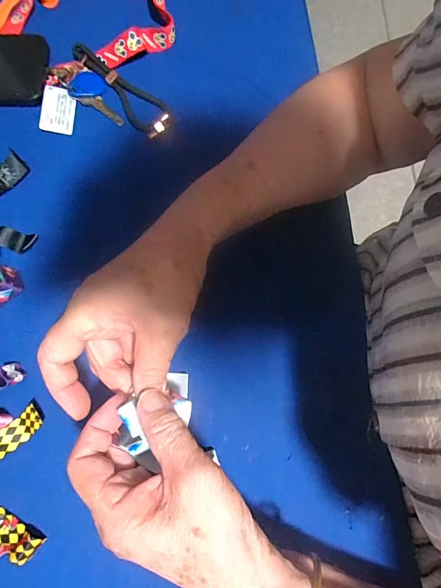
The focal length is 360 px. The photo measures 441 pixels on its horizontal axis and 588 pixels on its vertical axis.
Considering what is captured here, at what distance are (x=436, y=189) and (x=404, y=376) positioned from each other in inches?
4.01

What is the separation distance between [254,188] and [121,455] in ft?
0.67

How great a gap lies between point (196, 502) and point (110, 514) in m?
0.05

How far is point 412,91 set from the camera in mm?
251

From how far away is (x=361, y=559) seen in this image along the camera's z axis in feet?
0.94

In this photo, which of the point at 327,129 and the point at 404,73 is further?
the point at 327,129

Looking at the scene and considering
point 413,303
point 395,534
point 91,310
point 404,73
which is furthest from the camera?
point 395,534

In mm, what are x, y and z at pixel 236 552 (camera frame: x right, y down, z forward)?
(9, 137, 192)

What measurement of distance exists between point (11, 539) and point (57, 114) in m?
0.38

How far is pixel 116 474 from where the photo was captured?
21.4 cm

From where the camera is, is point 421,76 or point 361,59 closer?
point 421,76

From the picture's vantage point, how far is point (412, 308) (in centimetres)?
19.6

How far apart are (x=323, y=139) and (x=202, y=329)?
0.19 meters

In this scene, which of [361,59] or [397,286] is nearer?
[397,286]

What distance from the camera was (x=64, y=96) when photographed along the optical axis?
1.201ft

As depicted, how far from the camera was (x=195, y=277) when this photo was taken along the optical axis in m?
0.23

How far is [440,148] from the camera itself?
21.9 cm

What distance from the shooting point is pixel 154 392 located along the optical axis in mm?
238

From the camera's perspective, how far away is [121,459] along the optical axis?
0.23 metres

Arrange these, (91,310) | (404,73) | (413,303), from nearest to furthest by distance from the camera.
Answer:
1. (413,303)
2. (91,310)
3. (404,73)

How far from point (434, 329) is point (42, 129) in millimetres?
377

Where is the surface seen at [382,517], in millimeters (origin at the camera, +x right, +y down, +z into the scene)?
(133, 184, 297)

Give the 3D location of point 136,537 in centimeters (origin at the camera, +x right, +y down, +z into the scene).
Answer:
(-4.5, 12.9, 19.2)
